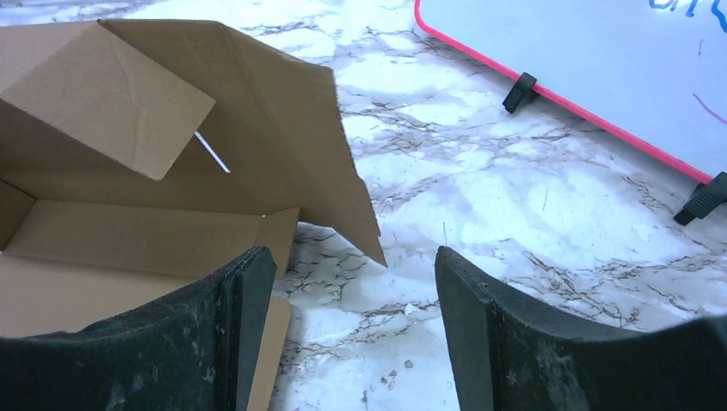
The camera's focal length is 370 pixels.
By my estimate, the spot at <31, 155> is 29.0 cm from the camera.
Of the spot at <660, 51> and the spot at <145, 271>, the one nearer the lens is the spot at <660, 51>.
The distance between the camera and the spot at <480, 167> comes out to 31.3 cm.
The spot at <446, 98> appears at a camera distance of 35.6 cm.
